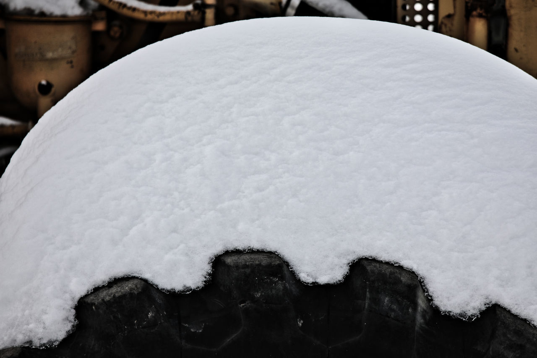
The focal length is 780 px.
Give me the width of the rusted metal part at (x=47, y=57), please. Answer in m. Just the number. 0.22
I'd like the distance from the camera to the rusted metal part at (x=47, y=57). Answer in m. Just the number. 1.88
